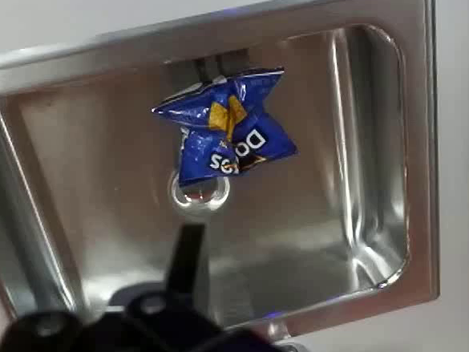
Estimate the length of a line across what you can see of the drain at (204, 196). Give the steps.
Real span: about 6.5 cm
Edges: (170, 193), (226, 198)
Span in the image = sqrt((226 - 170)^2 + (198 - 193)^2) = 56 px
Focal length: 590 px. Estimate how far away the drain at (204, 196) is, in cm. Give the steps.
Distance from the camera = focal length * real span / span in the image = 590 * 6.5 / 56 = 68.5 cm
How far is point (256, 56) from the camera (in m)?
0.612
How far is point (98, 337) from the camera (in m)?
0.114
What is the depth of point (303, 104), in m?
0.646
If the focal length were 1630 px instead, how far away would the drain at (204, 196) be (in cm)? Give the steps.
Distance from the camera = focal length * real span / span in the image = 1630 * 6.5 / 56 = 189.2 cm
